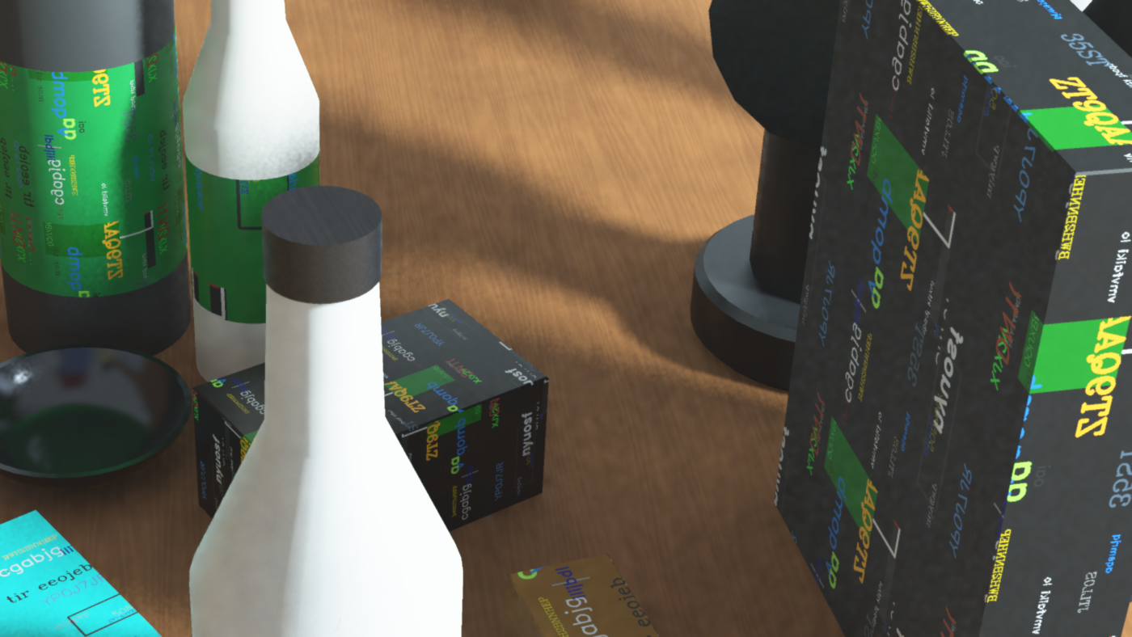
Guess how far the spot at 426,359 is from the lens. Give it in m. roughly 0.896 m
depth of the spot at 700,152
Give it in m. roughly 1.203 m
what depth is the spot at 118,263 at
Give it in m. roughly 0.961 m
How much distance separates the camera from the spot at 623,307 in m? roughly 1.057 m
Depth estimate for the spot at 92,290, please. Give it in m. roughly 0.964 m
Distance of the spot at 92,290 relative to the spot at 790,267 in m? roughly 0.328 m
